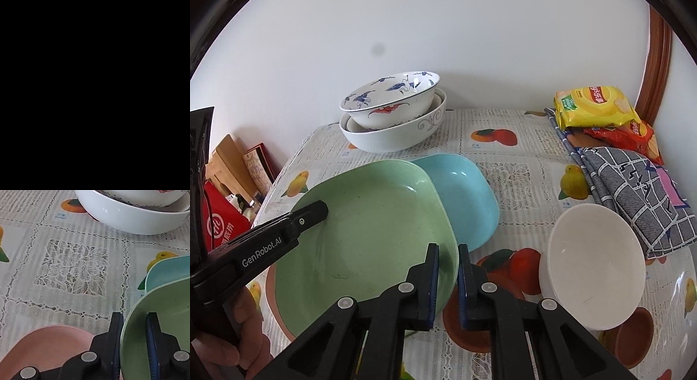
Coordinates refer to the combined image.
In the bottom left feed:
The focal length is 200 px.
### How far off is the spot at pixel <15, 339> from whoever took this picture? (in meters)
Depth: 0.178 m.

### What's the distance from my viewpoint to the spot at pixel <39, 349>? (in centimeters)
Roughly 16.1 cm from the viewpoint.

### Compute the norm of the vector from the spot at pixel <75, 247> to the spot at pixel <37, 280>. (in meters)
Around 0.067 m.

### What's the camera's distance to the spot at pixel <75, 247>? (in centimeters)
Approximately 25.0 cm.

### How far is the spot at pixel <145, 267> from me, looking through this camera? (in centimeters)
Roughly 24.2 cm.

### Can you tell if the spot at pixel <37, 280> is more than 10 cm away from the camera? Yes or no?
yes

